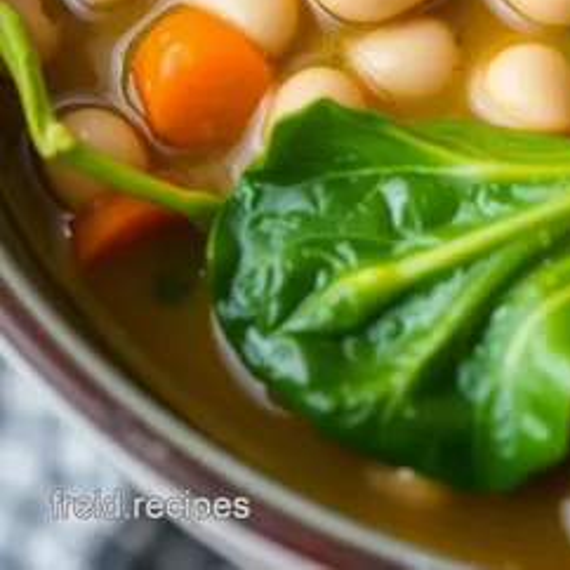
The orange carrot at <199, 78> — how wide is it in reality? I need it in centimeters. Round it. 1 cm
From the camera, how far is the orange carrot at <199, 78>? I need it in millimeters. 255 mm
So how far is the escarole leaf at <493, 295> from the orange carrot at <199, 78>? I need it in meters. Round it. 0.03 m
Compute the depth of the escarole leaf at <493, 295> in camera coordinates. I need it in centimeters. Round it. 24 cm
